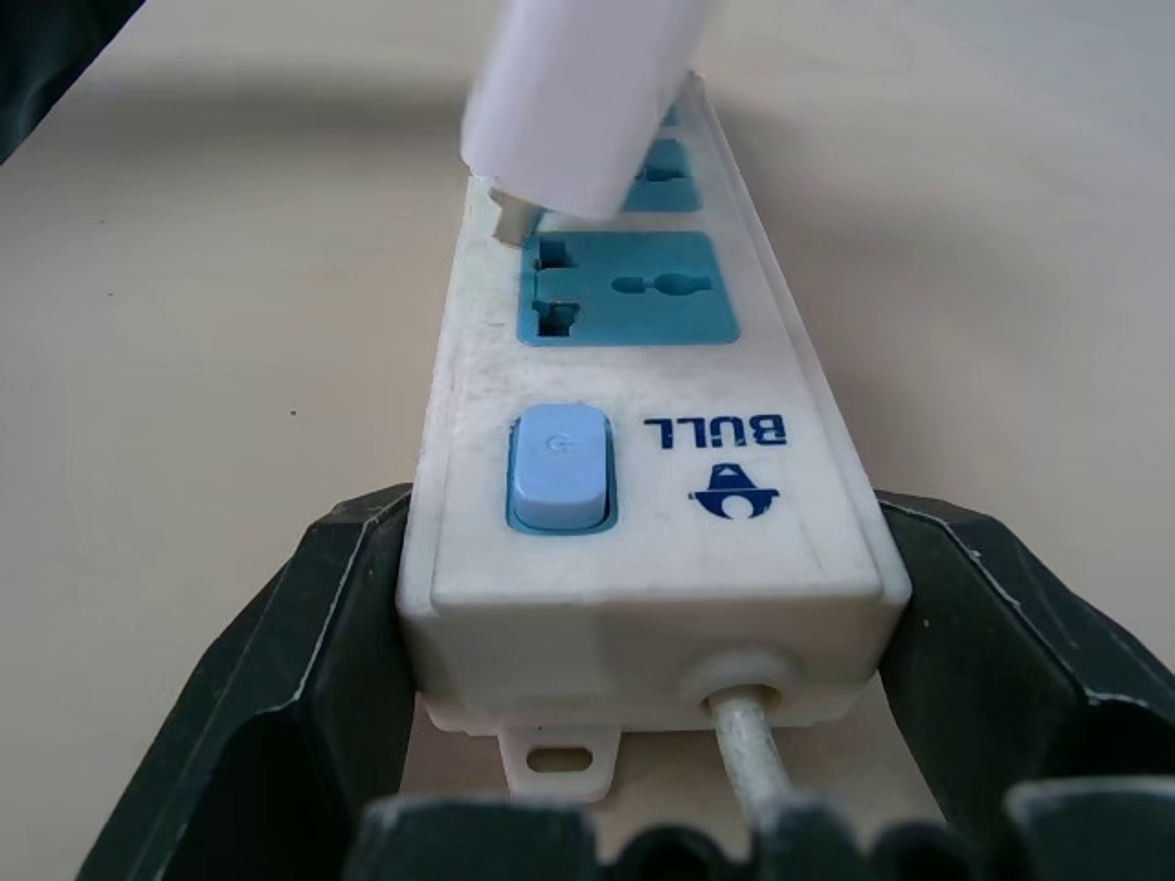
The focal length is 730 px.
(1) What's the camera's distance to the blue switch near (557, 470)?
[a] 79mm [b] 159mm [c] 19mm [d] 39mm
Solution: a
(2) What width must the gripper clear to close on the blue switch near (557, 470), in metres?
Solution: 0.011m
